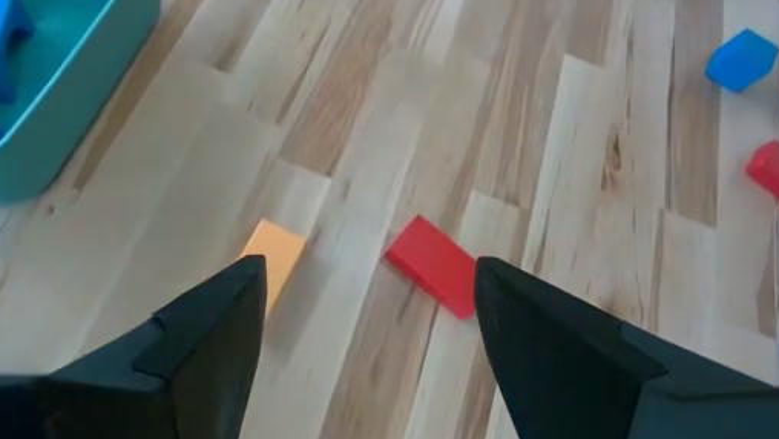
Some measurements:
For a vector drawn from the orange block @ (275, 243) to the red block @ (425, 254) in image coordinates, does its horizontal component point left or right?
right
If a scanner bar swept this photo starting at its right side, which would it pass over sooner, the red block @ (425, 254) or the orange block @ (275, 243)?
the red block
